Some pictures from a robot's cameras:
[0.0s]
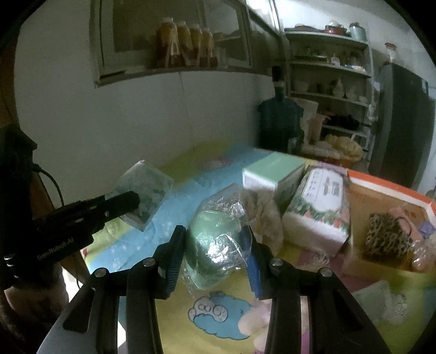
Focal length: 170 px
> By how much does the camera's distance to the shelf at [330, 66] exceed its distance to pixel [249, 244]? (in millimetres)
About 994 millimetres
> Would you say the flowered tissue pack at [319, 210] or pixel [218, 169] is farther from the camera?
Pixel [218, 169]
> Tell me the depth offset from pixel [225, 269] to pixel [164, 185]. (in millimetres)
About 89 millimetres
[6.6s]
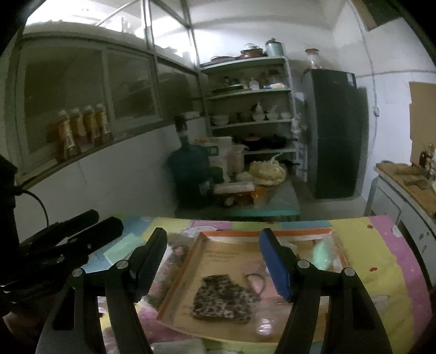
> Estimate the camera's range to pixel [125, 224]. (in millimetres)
About 517 millimetres
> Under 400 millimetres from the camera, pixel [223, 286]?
Yes
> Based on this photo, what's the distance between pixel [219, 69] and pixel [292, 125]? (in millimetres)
About 1095 millimetres
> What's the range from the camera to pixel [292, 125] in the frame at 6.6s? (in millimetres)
About 1617 millimetres
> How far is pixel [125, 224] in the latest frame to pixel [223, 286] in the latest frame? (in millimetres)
About 434 millimetres
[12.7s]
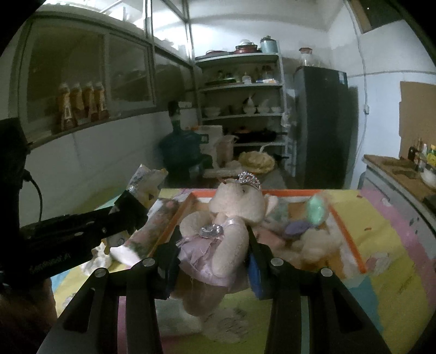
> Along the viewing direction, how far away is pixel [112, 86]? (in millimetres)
About 674 millimetres
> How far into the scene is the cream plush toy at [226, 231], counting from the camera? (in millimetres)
About 102 millimetres
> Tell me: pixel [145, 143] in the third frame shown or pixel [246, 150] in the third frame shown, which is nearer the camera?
Pixel [145, 143] in the third frame shown
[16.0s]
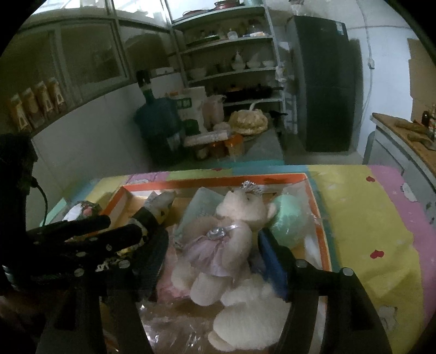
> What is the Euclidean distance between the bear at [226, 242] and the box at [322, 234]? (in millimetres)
About 93 millimetres
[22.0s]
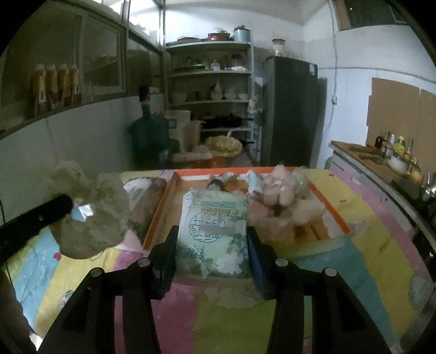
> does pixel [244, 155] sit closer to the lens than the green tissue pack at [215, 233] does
No
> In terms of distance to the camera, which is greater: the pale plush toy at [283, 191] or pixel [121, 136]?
Pixel [121, 136]
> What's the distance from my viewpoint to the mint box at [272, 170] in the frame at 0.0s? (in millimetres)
About 235 millimetres
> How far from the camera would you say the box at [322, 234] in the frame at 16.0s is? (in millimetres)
About 129 millimetres
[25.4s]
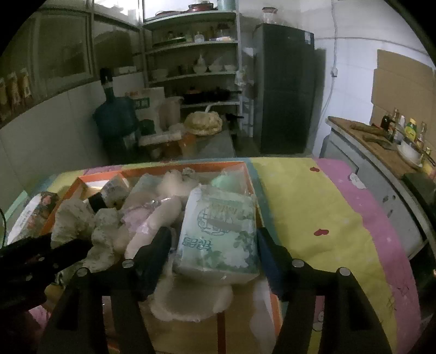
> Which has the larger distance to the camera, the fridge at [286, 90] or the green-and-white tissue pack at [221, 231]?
The fridge
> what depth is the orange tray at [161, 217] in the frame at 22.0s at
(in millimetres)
About 265 millimetres
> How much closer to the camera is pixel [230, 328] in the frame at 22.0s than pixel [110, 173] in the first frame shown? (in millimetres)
201 millimetres
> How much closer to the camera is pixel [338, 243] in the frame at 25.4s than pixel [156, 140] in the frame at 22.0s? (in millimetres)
823 millimetres
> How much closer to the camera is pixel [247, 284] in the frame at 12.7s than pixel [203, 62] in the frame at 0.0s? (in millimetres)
385 millimetres
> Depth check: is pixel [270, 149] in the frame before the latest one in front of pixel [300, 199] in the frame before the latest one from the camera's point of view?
No
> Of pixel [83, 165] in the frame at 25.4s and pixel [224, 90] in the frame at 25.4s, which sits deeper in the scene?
Pixel [224, 90] in the frame at 25.4s
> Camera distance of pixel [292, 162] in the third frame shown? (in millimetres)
About 2156 millimetres
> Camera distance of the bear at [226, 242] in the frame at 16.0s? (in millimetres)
About 116 millimetres
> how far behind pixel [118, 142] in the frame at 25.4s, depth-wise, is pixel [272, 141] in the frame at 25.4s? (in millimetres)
About 962 millimetres
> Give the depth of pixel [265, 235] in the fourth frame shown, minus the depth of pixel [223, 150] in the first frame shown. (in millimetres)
-394 millimetres
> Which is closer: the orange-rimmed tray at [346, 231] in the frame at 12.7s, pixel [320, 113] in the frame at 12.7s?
The orange-rimmed tray at [346, 231] in the frame at 12.7s
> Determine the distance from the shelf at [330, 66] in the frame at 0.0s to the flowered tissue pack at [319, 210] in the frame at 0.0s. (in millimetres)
About 1928 millimetres
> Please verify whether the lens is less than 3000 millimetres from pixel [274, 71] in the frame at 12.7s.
Yes
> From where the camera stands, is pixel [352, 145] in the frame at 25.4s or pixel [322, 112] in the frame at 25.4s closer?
Pixel [352, 145] in the frame at 25.4s
